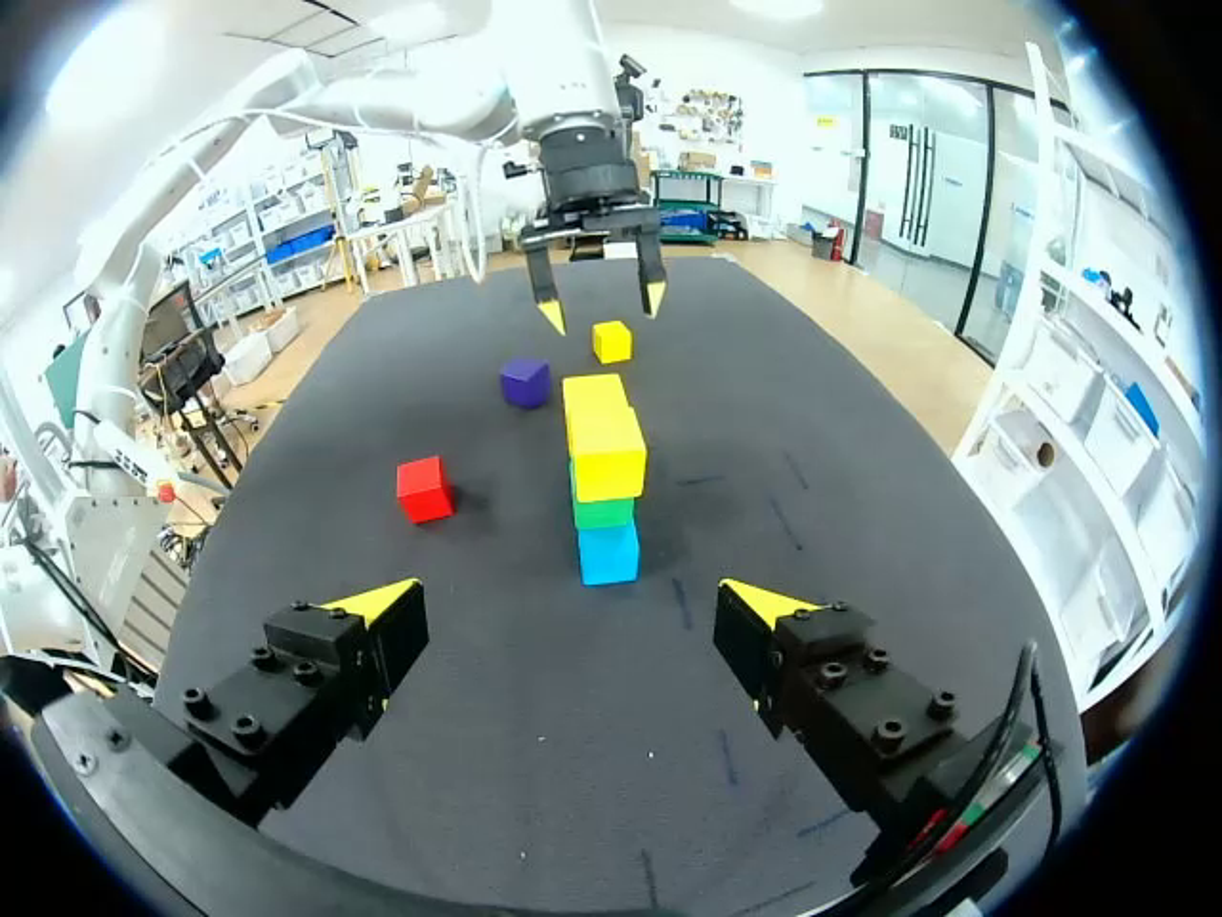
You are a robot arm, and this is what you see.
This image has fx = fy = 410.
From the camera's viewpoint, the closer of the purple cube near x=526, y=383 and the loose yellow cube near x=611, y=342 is the purple cube.
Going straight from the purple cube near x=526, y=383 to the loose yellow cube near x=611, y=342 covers 4 in.
